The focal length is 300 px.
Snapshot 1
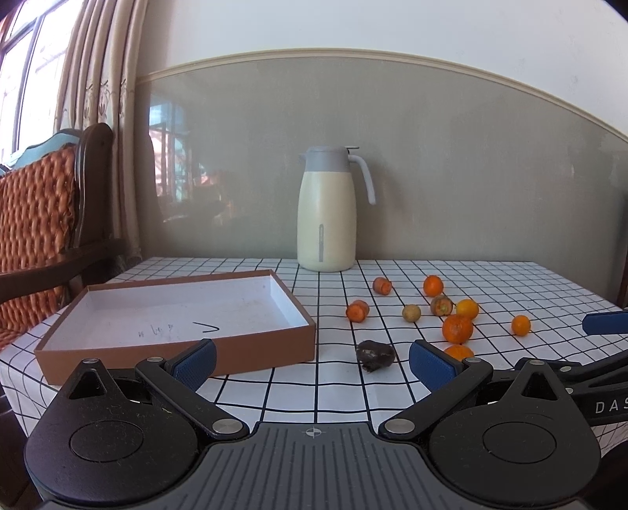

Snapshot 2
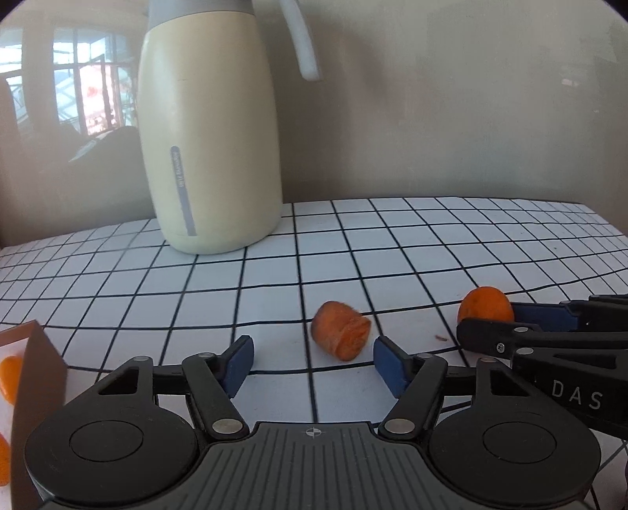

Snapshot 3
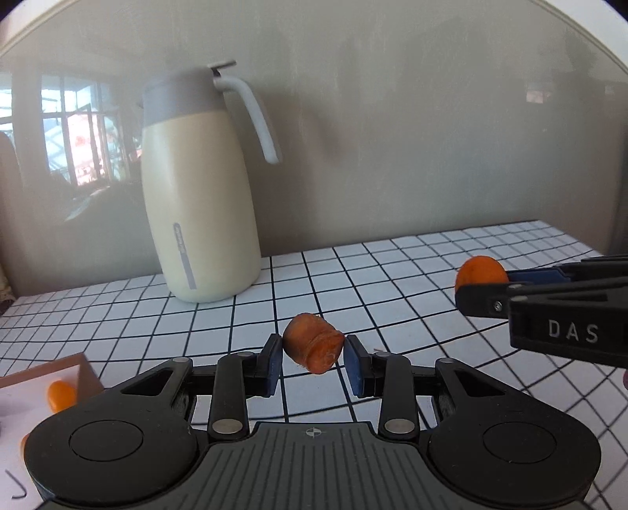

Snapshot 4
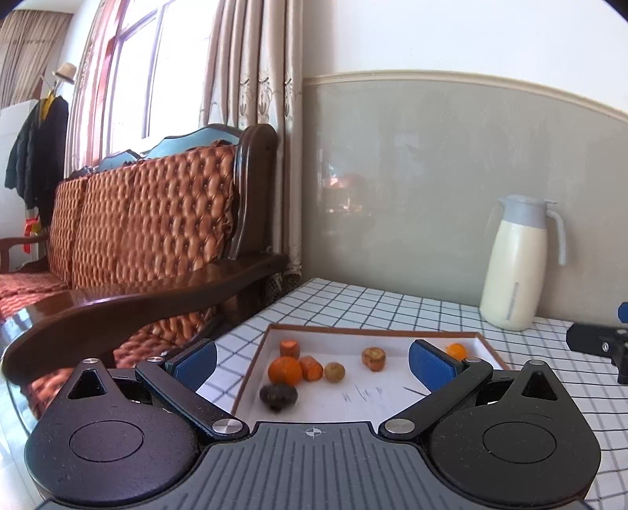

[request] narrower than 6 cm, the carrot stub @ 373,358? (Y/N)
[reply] Y
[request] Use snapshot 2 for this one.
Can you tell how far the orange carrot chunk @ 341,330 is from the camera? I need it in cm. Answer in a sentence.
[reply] The orange carrot chunk @ 341,330 has a depth from the camera of 15.6 cm.
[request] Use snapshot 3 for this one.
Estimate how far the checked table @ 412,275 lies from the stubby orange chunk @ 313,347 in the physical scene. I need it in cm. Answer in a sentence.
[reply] Going straight from the stubby orange chunk @ 313,347 to the checked table @ 412,275 covers 25.6 cm.
